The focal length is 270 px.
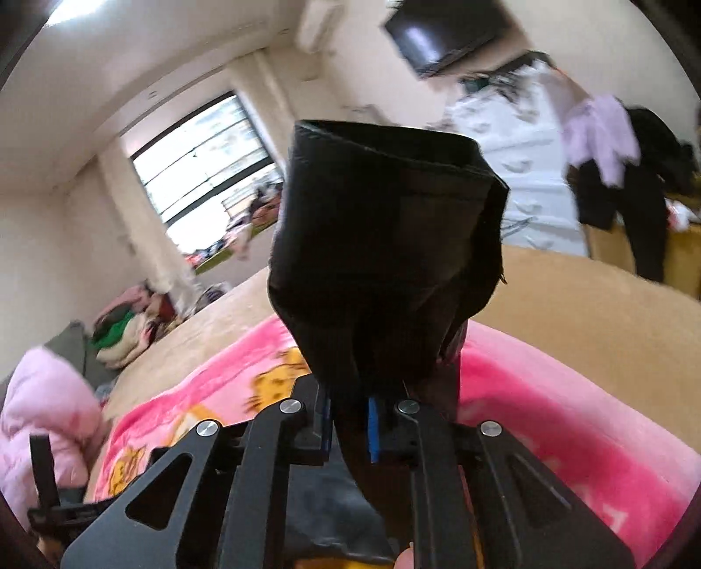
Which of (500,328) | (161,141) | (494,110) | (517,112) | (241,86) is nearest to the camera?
(500,328)

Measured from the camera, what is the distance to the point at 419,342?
0.082 meters

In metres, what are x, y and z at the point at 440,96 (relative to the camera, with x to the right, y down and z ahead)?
(0.600, -1.239, 1.336)

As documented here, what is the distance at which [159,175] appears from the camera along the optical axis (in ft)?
8.654

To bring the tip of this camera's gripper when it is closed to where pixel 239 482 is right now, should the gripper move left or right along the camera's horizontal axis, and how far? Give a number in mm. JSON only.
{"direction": "left", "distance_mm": 25}

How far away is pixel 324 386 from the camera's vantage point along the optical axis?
3.34 inches

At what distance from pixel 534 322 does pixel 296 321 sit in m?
0.289

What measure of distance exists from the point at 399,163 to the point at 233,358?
2.165 ft

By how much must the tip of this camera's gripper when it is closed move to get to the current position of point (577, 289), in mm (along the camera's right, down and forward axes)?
(280, -35, 111)

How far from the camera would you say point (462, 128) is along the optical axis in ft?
3.449

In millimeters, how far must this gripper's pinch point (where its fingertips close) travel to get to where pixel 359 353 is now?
53

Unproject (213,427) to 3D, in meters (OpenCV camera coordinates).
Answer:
(-0.039, 0.041, 0.064)

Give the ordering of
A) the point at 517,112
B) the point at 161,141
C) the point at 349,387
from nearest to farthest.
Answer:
the point at 349,387
the point at 517,112
the point at 161,141

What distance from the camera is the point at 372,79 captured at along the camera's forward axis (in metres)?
1.784

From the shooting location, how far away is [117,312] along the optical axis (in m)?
1.552

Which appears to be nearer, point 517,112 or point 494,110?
point 517,112

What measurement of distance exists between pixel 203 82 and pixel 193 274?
88.89 inches

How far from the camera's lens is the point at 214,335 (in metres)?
0.918

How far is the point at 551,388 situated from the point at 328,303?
0.758 feet

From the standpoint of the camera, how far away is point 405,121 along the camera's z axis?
1.859m

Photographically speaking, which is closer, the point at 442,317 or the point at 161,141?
the point at 442,317

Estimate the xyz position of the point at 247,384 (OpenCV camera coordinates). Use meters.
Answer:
(-0.191, 0.185, 0.467)

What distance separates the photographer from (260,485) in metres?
0.045

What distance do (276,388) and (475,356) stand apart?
0.306 meters

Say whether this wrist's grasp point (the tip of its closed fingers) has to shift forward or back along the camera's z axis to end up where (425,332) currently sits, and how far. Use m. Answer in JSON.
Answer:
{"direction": "back", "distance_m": 0.049}

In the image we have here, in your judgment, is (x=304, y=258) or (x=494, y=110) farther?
(x=494, y=110)

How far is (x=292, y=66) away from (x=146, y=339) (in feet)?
10.102
